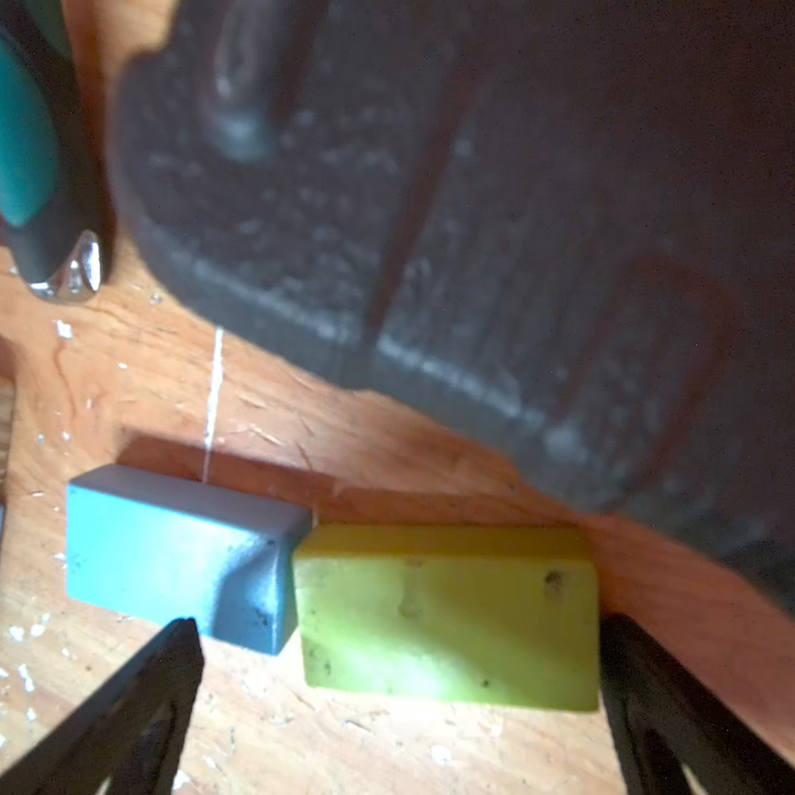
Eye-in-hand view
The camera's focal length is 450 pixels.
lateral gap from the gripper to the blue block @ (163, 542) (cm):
left 5.6
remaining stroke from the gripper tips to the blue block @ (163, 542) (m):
0.015
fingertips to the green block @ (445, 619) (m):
0.011
